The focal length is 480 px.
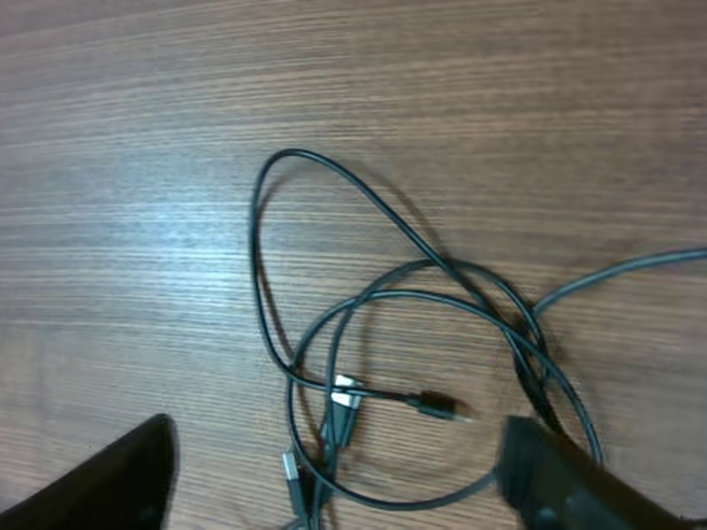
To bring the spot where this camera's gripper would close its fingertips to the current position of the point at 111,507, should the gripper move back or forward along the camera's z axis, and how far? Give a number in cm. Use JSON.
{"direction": "back", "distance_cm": 2.7}

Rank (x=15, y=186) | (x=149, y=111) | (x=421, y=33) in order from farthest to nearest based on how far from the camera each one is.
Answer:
(x=15, y=186) > (x=149, y=111) > (x=421, y=33)

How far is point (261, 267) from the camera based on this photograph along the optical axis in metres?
0.239

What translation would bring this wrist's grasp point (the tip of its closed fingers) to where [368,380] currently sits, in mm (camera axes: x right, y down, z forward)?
(9, 19, 126)

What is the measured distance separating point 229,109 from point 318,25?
0.063 meters

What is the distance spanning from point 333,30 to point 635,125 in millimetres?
145

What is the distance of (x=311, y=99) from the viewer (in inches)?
9.38

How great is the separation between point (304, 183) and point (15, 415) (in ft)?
0.730

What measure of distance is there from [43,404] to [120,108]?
0.177 metres

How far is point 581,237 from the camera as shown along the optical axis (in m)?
0.200

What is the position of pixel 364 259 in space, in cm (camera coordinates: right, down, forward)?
(0.5, -0.2, 22.5)

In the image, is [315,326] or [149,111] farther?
[149,111]

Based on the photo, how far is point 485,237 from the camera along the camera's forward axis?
0.691 feet

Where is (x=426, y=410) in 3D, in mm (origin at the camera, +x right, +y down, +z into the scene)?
(32, 63, 208)

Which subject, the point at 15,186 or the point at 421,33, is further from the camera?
the point at 15,186

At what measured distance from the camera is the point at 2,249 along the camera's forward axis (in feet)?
0.949

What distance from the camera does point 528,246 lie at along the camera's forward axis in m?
0.205

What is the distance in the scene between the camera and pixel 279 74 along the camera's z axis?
24.4cm

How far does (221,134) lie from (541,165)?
6.27 inches

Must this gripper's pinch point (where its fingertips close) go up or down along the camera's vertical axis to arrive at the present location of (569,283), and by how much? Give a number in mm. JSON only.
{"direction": "up", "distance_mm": 27}

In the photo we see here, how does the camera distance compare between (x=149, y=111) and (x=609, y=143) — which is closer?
(x=609, y=143)

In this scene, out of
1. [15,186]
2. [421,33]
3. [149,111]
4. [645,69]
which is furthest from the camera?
[15,186]

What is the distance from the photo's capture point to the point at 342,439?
220 millimetres

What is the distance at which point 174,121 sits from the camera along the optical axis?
0.260 meters

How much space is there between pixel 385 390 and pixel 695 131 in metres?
0.167

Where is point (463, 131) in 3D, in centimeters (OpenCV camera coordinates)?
(5.0, -6.0, 21.6)

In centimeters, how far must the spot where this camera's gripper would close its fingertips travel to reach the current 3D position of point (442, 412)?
12.3
